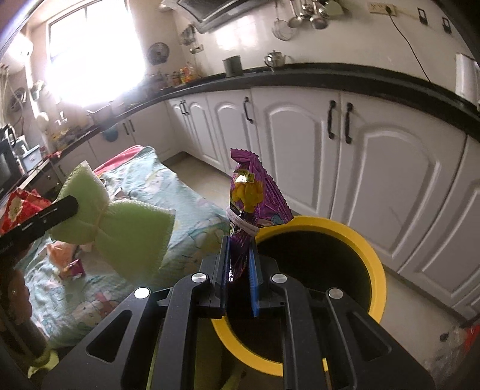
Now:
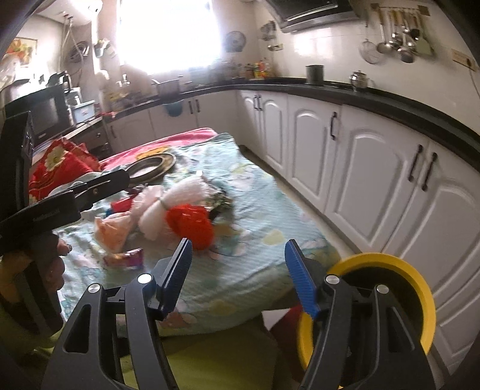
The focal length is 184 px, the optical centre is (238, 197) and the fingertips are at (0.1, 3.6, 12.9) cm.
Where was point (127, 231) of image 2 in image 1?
[71, 250]
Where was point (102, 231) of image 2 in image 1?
[54, 254]
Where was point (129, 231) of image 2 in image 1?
[73, 250]
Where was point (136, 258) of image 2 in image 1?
[77, 267]
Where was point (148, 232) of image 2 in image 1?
[83, 246]
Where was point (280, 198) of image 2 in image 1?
[180, 191]
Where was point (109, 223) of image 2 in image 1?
[57, 246]
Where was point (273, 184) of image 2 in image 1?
[175, 181]
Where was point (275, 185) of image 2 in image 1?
[177, 181]
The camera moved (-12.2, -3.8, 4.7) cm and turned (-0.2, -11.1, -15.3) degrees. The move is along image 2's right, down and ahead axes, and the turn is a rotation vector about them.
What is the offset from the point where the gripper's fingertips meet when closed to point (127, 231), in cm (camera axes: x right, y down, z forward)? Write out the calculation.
In image 1: (71, 250)
Lens distortion: too large to triangulate
Depth ~ 27.3 cm
Right of the camera ~ -19.2 cm
Down from the camera ~ 5.9 cm
Offset = (right, down, depth) - fingertips = (-19.2, 5.9, 27.3) - (0.1, 3.6, 12.9) = (-19.3, 2.3, 14.4) cm
Is that point where the fingertips would close? no
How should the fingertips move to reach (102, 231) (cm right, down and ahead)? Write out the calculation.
In image 1: (54, 254)
Lens distortion: too large to triangulate
Depth ~ 23.4 cm
Right of the camera ~ -22.0 cm
Down from the camera ~ 5.5 cm
Offset = (right, down, depth) - fingertips = (-22.0, 5.5, 23.4) - (0.1, 3.6, 12.9) = (-22.1, 1.9, 10.5) cm
Is that point where the fingertips would close? no
